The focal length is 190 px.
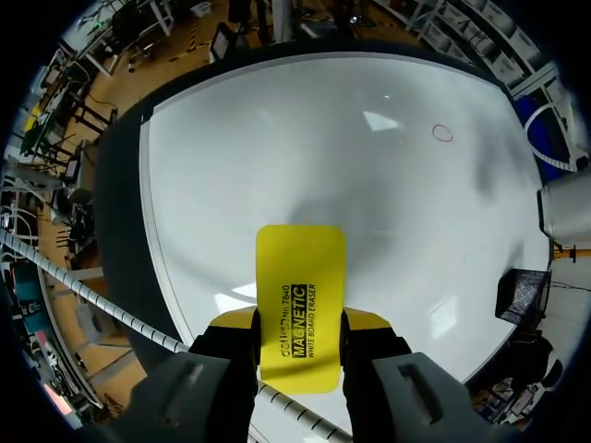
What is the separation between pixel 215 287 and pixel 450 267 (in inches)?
10.07

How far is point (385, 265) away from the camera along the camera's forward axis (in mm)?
172

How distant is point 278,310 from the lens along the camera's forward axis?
90mm

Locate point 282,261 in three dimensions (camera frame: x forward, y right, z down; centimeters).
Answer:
(9.3, -0.9, 1.7)

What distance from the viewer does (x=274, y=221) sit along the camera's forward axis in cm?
17.1

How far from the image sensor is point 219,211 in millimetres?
170

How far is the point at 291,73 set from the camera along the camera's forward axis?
0.183 metres

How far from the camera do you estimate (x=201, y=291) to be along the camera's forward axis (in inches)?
6.50

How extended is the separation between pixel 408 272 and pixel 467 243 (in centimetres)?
10.4

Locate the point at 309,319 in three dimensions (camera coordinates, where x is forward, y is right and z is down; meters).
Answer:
(0.090, 0.005, 0.047)

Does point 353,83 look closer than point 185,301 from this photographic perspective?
No

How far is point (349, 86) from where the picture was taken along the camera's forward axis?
18.4 centimetres

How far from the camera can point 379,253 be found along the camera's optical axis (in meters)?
0.173

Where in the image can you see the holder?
(522, 295)

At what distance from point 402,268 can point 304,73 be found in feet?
0.811

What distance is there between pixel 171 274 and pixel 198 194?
0.289ft

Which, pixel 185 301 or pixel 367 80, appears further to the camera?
pixel 367 80
